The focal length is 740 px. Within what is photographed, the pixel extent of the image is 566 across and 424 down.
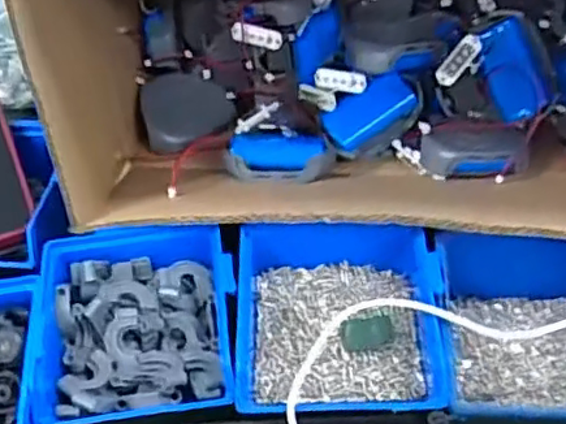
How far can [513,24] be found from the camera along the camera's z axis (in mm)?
530

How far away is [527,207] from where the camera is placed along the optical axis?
1.802 feet

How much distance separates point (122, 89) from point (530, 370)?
363mm

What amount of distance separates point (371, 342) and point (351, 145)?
0.16 metres

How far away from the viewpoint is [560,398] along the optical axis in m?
0.44

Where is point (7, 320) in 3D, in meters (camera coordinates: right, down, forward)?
(-0.169, 0.067, 0.444)

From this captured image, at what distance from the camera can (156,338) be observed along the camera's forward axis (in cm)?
48.0

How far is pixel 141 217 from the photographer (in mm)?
485

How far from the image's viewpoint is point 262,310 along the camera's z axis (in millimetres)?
477

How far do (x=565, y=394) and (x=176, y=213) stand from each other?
265 millimetres

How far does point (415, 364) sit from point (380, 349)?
26 millimetres

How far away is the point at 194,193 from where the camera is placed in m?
0.52

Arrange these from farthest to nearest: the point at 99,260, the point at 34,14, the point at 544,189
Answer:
the point at 544,189, the point at 99,260, the point at 34,14

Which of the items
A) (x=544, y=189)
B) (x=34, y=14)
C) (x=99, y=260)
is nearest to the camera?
(x=34, y=14)

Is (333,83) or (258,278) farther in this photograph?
(333,83)

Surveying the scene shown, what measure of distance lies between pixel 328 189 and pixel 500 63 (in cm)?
15.3

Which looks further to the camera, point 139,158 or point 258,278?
point 139,158

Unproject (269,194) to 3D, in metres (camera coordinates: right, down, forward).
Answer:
(-0.009, -0.012, 0.512)

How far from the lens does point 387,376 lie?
0.44 m

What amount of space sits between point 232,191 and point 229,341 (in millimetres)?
137

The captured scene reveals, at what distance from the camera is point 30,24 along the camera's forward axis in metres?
0.42

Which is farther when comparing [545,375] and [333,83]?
[333,83]
